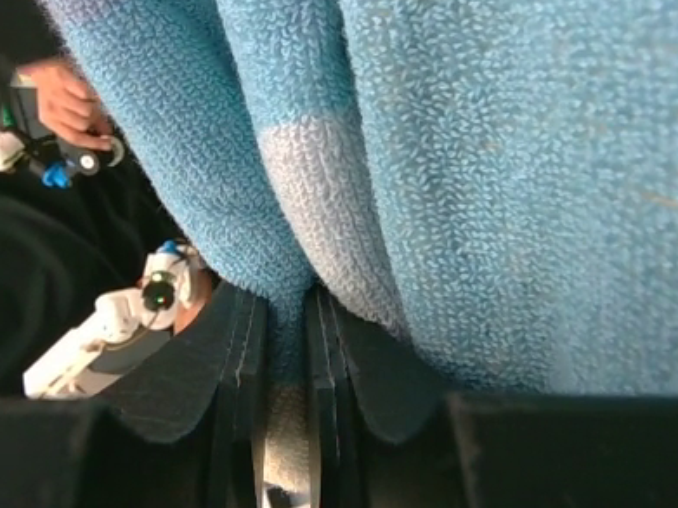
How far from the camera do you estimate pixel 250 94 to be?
0.347 feet

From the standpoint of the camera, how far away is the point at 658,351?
7.3cm

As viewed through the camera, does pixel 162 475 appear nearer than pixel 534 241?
Yes

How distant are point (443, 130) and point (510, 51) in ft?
0.051

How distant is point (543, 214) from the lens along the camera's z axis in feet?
0.274

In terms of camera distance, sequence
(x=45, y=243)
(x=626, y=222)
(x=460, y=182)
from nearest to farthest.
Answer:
(x=626, y=222) → (x=460, y=182) → (x=45, y=243)

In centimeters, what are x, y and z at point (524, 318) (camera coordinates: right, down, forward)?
(2.4, 0.8, 9.3)

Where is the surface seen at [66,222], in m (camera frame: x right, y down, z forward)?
(-0.420, -0.048, 1.028)

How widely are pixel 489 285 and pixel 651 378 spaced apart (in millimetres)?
26

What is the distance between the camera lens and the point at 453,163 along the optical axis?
9.1cm

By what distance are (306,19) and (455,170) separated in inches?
1.21

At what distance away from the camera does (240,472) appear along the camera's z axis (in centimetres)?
8.5

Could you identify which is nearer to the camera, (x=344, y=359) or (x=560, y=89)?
(x=560, y=89)

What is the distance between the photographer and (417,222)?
9.8 centimetres

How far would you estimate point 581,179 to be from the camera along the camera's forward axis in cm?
7.6

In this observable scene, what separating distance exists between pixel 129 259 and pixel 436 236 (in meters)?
1.059

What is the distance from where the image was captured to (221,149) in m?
0.112

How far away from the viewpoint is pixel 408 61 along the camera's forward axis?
87 mm

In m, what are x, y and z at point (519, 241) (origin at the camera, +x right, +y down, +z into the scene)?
(0.023, -0.002, 0.089)

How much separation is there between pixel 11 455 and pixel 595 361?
6.9 centimetres

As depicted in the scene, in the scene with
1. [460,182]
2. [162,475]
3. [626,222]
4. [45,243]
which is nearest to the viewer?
[162,475]

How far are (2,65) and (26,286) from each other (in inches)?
37.95
